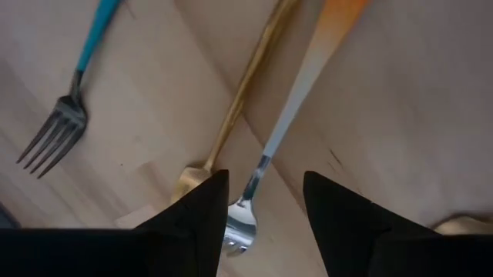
Input: Spin the picture a full turn in its own plane. Which side of the blue-handled fork near (66, 115) is the gold fork near (243, 91) on then, right or left?
Output: Right.
Input: Right or left: which direction should I push the blue-handled fork near (66, 115) to widen its gap from the photo's centre line?
Output: Left.
